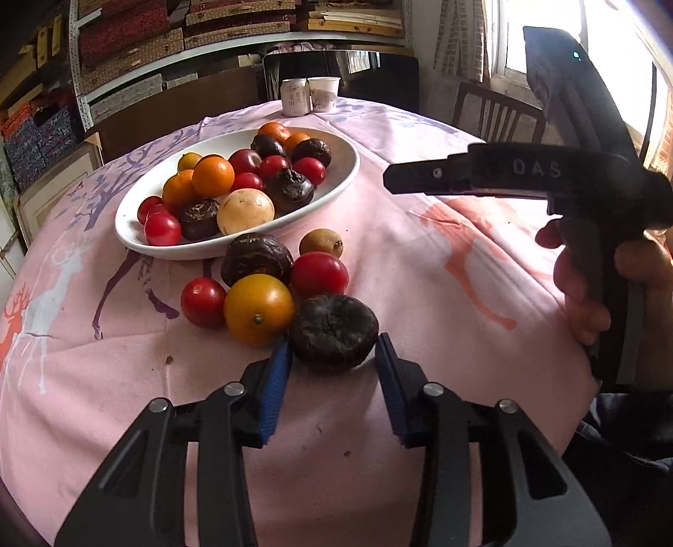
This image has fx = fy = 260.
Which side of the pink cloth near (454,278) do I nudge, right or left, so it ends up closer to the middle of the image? Right
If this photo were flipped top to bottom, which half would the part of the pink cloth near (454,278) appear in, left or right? Right
